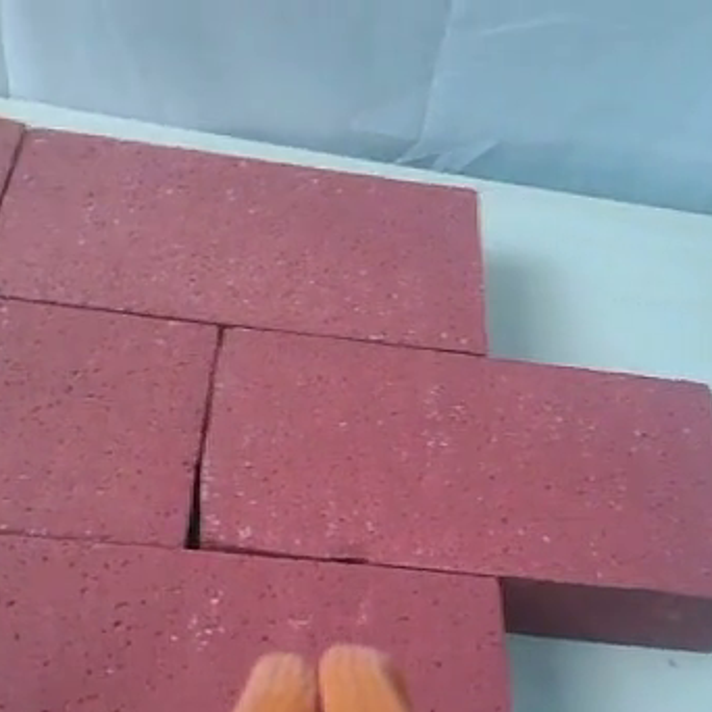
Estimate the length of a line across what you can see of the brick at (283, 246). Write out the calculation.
True size ≈ 23.2 cm
Edges: (2, 209), (480, 273)
Size in the image = √((480 − 2)² + (273 − 209)²) = 482 px
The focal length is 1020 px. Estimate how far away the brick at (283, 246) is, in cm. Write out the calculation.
Depth = focal length × true size ÷ size in the image = 1020 × 23.2 ÷ 482 = 49.1 cm
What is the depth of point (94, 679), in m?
0.36
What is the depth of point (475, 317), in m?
0.49
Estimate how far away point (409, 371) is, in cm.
46.5
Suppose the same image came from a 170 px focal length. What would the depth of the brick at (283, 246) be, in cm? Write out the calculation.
Depth = focal length × true size ÷ size in the image = 170 × 23.2 ÷ 482 = 8.2 cm
